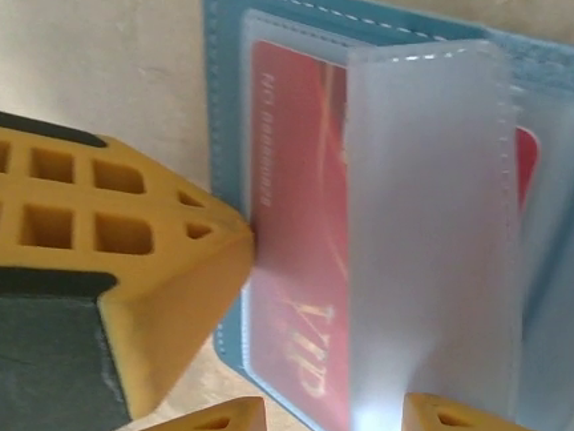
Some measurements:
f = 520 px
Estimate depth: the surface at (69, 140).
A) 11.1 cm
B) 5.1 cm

A)

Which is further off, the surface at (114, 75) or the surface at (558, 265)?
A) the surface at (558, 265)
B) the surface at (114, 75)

B)

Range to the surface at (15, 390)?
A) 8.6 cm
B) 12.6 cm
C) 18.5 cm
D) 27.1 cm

A)

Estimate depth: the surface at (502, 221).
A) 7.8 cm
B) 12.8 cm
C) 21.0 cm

A)

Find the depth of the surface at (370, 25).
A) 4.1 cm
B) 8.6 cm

B)

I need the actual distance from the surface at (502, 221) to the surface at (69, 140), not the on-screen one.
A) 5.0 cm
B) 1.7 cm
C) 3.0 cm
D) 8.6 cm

D)

